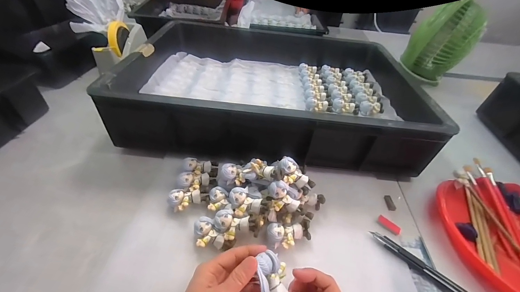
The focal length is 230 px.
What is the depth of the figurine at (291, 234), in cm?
32.8
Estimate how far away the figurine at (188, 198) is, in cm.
35.3
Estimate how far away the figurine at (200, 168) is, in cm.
39.9
